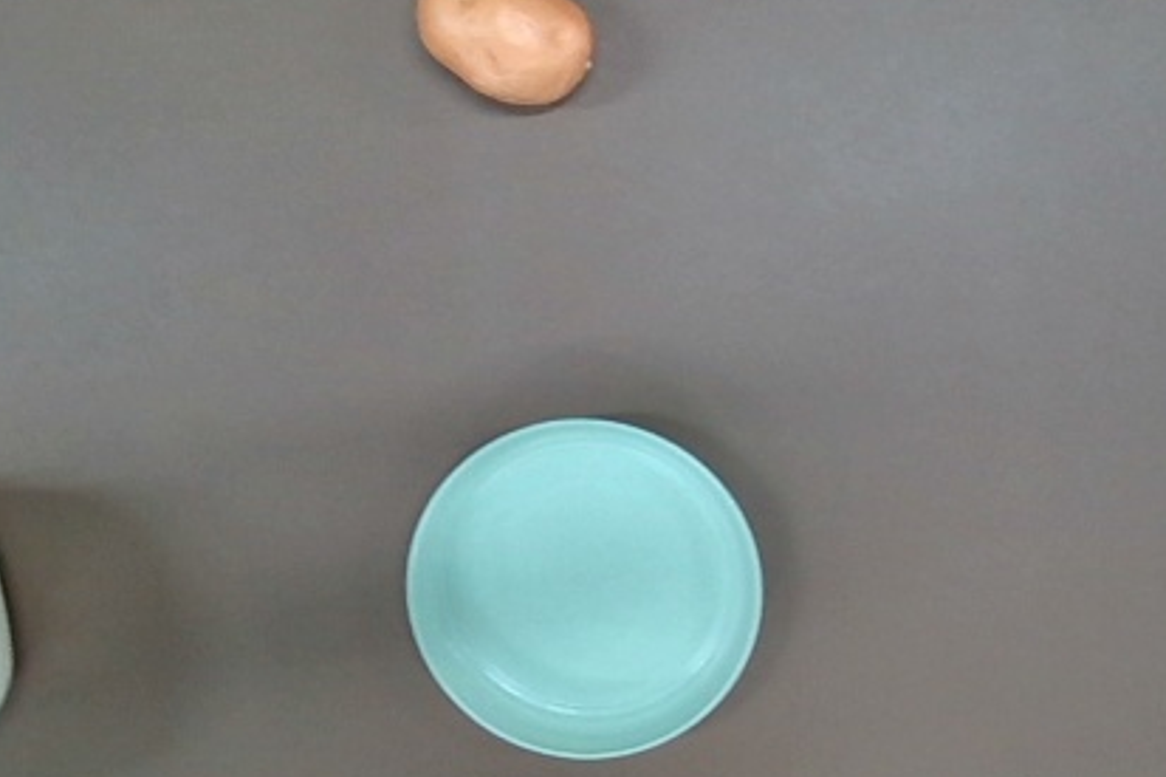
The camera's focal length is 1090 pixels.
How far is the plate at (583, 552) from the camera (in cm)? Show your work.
True size: about 20.1 cm
Opposite edges: (460, 465), (708, 713)
Size in the image = sqrt((708 - 460)^2 + (713 - 465)^2) = 351 px
Distance from the camera = focal length * true size / size in the image = 1090 * 20.1 / 351 = 62.4 cm
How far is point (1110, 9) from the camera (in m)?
0.59
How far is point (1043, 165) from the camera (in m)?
0.61
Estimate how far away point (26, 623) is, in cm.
64.2
